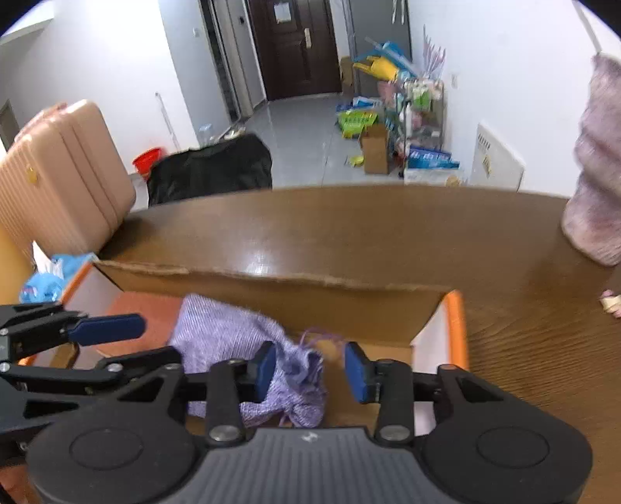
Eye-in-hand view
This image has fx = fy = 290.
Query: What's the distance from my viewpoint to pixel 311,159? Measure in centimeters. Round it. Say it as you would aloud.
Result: Two hundred twenty-eight centimetres
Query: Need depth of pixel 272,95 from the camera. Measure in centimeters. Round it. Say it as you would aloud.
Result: Four hundred seven centimetres
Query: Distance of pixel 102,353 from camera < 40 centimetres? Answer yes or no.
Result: Yes
